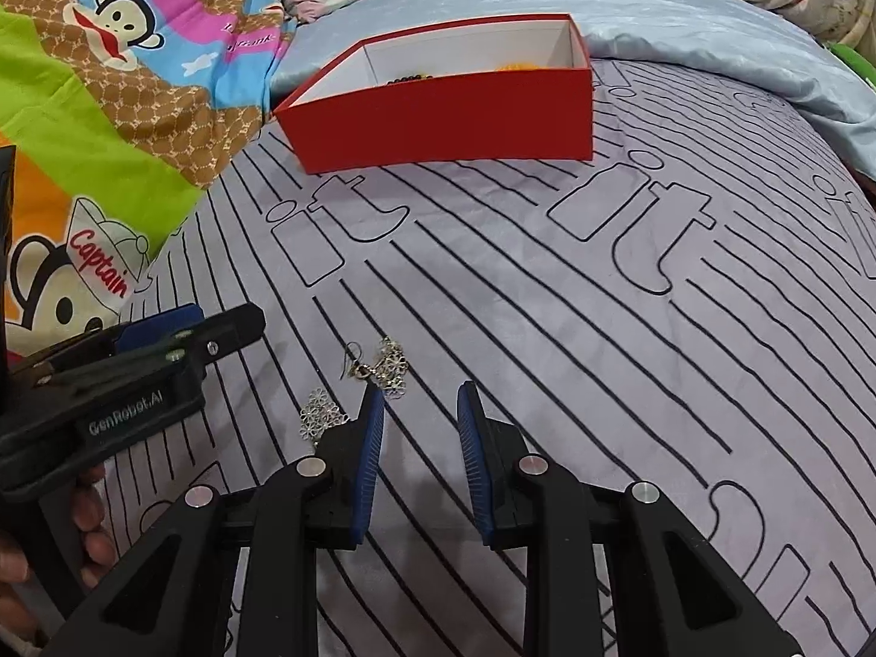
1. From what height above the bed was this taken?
roughly 5.8 in
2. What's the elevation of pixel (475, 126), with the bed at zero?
roughly 1.1 in
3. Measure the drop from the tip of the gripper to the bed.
roughly 1.0 in
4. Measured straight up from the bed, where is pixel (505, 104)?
roughly 1.7 in
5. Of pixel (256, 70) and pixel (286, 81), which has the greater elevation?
pixel (256, 70)
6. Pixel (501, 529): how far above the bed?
roughly 2.7 in
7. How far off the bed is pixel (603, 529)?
roughly 2.4 in
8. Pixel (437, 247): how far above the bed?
roughly 0.0 in
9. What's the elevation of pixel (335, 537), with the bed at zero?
roughly 2.9 in
